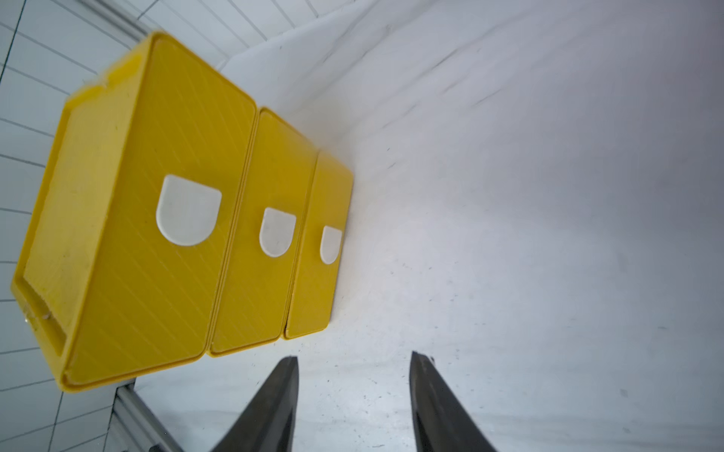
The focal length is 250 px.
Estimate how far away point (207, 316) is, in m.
0.18
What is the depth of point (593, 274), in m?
0.20
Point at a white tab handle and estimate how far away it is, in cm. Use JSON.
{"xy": [189, 209], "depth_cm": 16.3}
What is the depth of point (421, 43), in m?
0.32
